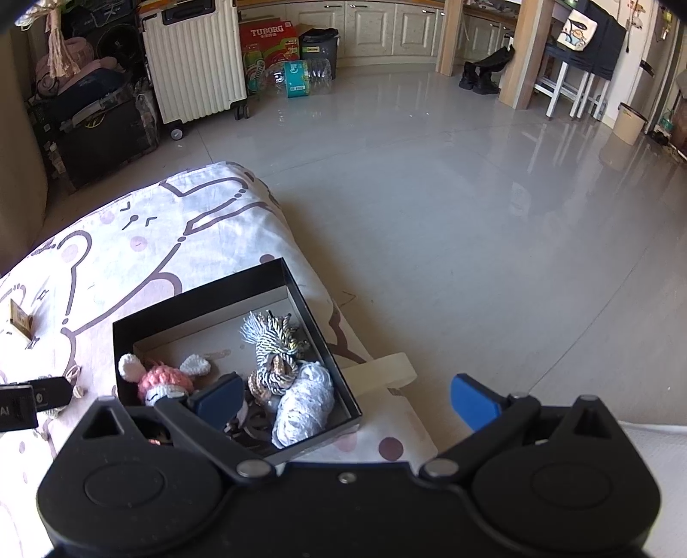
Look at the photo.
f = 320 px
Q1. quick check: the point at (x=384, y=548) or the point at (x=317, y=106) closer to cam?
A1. The point at (x=384, y=548).

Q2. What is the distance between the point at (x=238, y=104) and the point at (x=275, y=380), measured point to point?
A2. Approx. 1167 mm.

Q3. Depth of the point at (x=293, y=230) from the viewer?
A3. Approx. 678 mm.

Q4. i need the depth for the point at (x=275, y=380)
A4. Approx. 267 mm.

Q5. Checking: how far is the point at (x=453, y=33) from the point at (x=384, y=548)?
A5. Approx. 2162 mm.

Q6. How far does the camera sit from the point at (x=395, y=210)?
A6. Approx. 728 mm.

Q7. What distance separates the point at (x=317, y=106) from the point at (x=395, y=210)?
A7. Approx. 719 mm.

